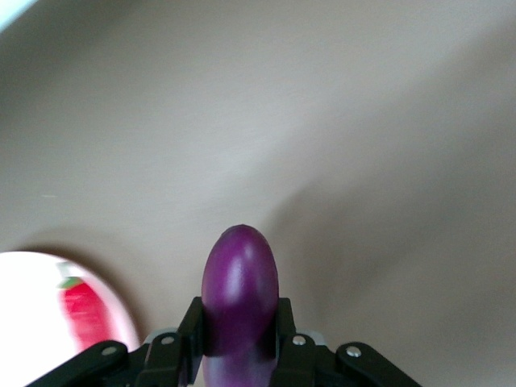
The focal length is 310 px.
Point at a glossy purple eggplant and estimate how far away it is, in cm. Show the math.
Position in the image: (240, 273)
Opposite edges: (203, 305), (276, 305)
Apparent size = 276 - 203 = 73 px
True size ≈ 3.3 cm
Depth = focal length * true size / apparent size = 310 * 3.3 / 73 = 14.0 cm
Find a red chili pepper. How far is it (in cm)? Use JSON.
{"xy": [85, 310], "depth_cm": 27.7}
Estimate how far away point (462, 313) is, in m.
0.286
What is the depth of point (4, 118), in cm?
29.6
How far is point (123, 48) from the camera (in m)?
0.283
